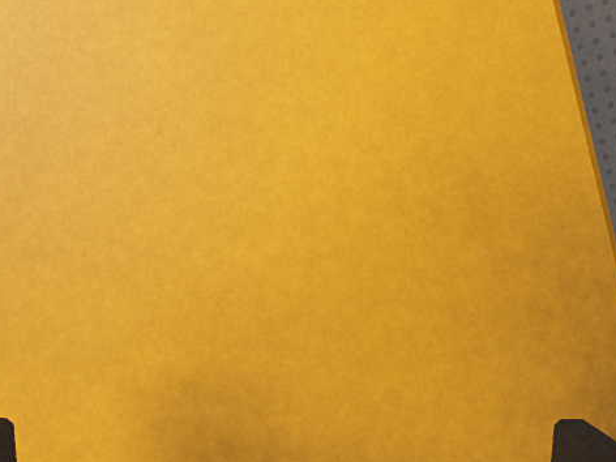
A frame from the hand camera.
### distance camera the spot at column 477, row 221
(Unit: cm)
Approx. 13.1 centimetres.

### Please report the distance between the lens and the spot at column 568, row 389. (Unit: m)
Approx. 0.138 metres.

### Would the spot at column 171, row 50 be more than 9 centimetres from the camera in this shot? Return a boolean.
True

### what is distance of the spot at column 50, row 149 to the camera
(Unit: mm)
Approx. 126 millimetres.

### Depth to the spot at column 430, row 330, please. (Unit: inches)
Approx. 5.3 inches.

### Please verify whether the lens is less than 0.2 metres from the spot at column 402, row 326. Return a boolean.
True

